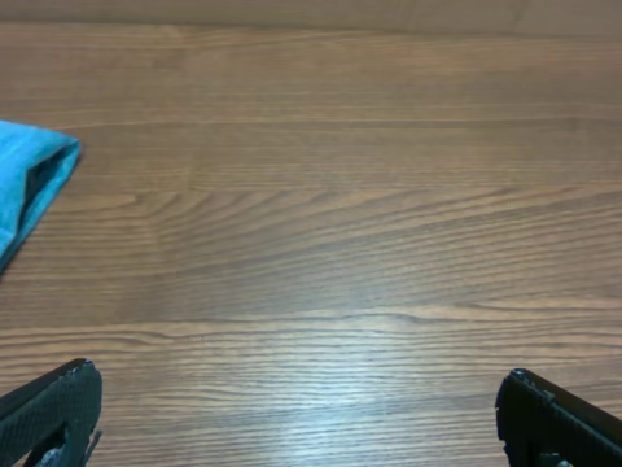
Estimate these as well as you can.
Say how far the surface at (544, 114) is from the surface at (404, 214).
(A) 0.24 metres
(B) 0.07 metres
(C) 0.03 metres
(D) 0.13 metres
Answer: (A) 0.24 metres
Say how far the surface at (289, 380) is from the surface at (542, 148).
(A) 0.21 metres
(B) 0.37 metres
Answer: (B) 0.37 metres
Say how far the surface at (207, 215) is from the surface at (456, 401).
(A) 0.25 metres
(B) 0.35 metres
Answer: (A) 0.25 metres
Depth reading at the surface at (544, 114)?
(A) 0.15 metres
(B) 0.22 metres
(C) 0.49 metres
(D) 0.33 metres
Answer: (C) 0.49 metres
Please report the distance between the lens and the surface at (542, 148).
(A) 0.74 metres
(B) 1.19 metres
(C) 0.46 metres
Answer: (C) 0.46 metres
Of the two, the surface at (289, 38) and the surface at (289, 380), which one is farther back?
(A) the surface at (289, 38)
(B) the surface at (289, 380)
Answer: (A) the surface at (289, 38)
